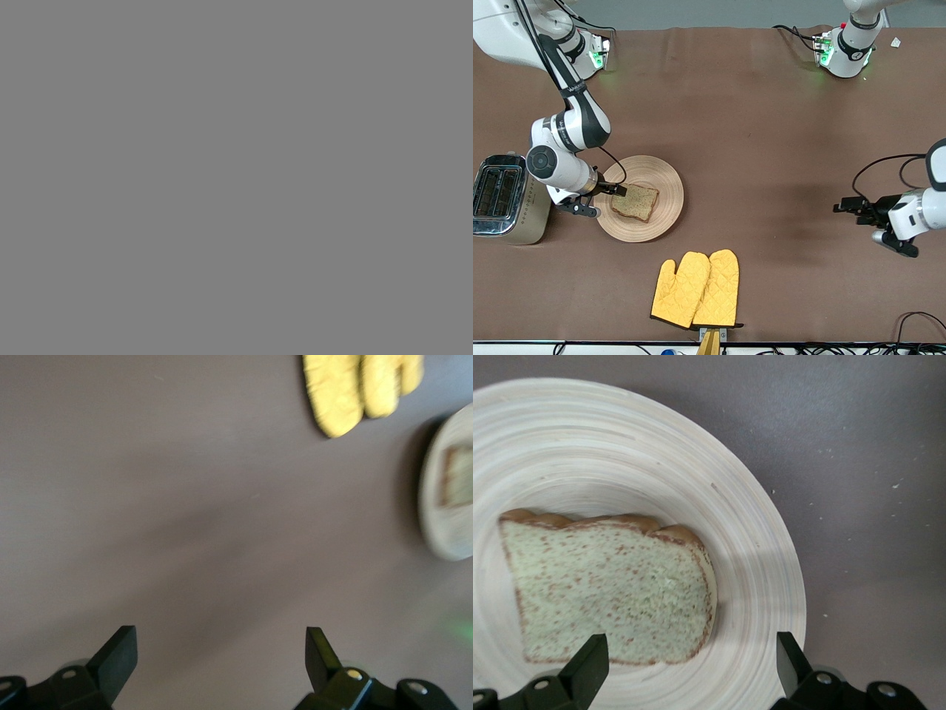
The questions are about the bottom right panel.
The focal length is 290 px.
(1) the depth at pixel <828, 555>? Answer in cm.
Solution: 21.2
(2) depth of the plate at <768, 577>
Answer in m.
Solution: 0.179
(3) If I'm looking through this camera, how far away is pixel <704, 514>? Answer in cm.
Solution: 17.7
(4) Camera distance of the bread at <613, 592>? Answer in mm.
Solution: 196
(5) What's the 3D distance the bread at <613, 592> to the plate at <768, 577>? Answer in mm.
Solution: 106
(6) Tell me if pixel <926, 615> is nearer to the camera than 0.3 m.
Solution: yes
